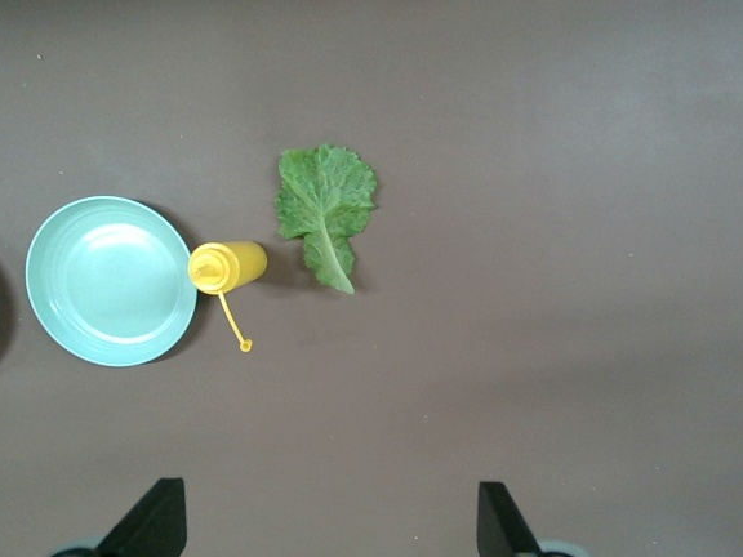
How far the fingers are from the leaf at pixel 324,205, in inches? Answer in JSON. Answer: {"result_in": 17}
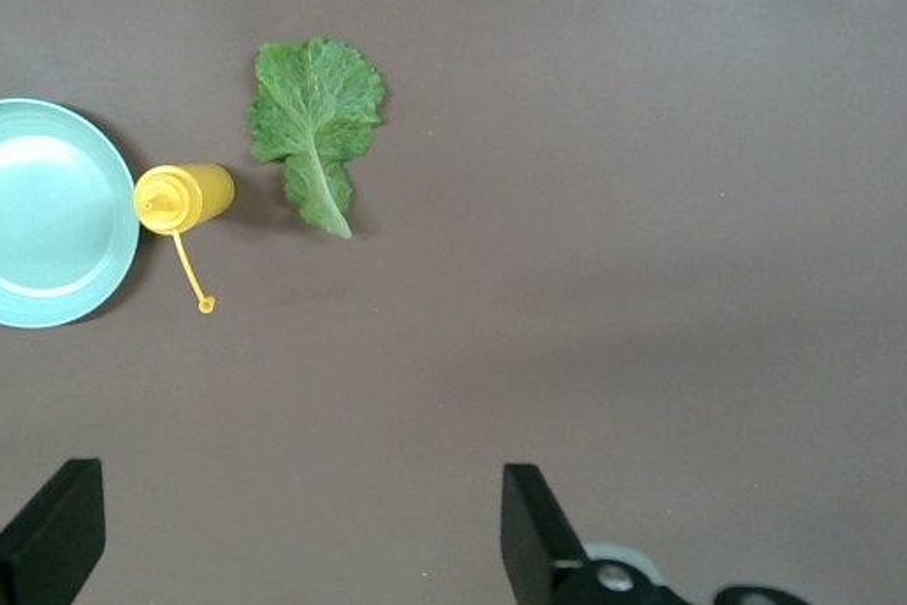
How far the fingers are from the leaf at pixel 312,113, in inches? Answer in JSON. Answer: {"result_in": 17}
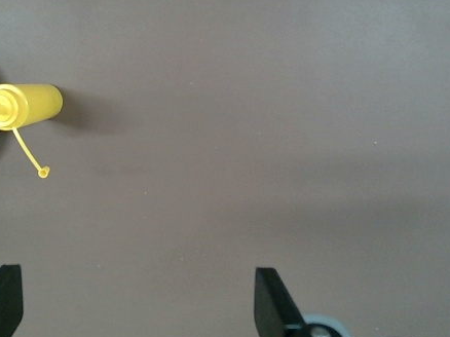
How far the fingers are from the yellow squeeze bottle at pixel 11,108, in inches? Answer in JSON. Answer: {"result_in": 11}
